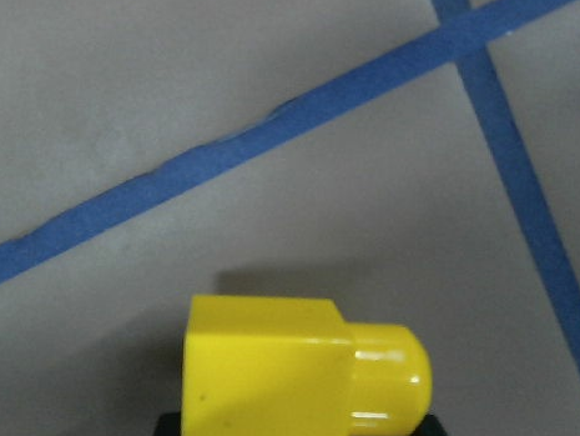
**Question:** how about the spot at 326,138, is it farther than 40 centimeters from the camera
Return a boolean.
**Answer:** False

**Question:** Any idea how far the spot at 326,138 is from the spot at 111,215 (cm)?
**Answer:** 6.7

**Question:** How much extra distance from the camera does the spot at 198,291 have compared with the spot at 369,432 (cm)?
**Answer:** 3.8

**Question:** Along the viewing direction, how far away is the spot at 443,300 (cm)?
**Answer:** 18.2

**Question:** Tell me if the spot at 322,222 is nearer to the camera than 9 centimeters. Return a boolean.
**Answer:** False

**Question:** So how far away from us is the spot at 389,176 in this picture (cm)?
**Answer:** 17.4

